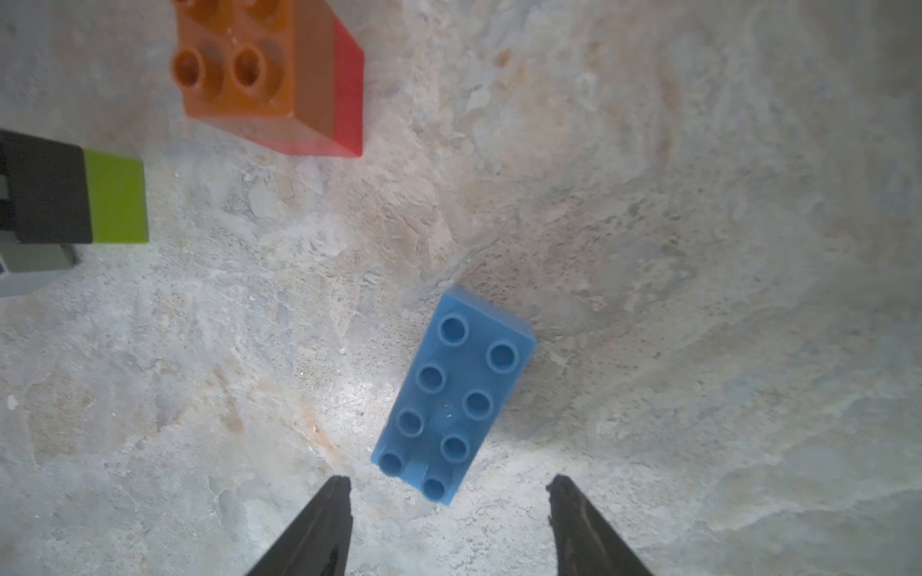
Which edge should a side-to-side scan start from, right or left, if the blue brick at column 478, row 342 is meant to come ahead of the orange brick at column 267, row 65?
Answer: right
Suppose the gripper picks items starting from the bottom of the frame and working up. Which of the blue brick at column 478, row 342 or the orange brick at column 267, row 65 does it pick second?
Answer: the orange brick
If the orange brick at column 267, row 65 stays put and the blue brick at column 478, row 342 is nudged so they touch, which way is the blue brick at column 478, row 342 nudged, left or right, as the camera sees it?
Answer: left
Cropping in from just one edge, from which edge, bottom or top, would the blue brick at column 478, row 342 survive longer than the orange brick at column 267, row 65?
Answer: top
